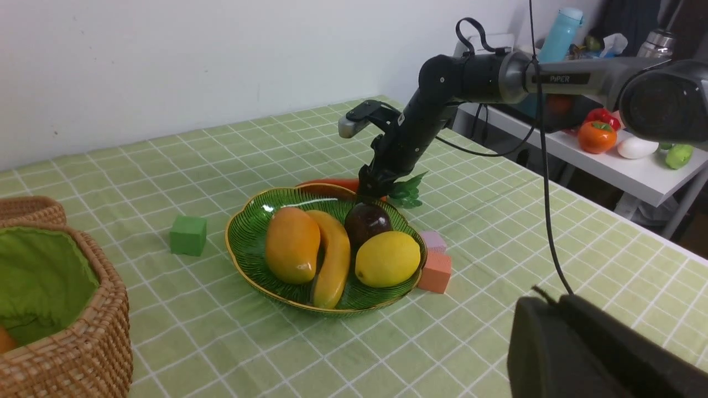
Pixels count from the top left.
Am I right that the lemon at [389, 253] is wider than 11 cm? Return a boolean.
false
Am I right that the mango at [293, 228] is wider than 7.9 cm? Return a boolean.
false
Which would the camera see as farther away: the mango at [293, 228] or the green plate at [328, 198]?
The green plate, by depth.
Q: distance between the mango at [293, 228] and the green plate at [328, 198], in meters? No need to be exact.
Close to 0.13 m.
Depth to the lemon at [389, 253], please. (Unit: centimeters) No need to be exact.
Approximately 58 cm.
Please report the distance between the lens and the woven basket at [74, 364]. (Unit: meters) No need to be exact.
0.34 m.
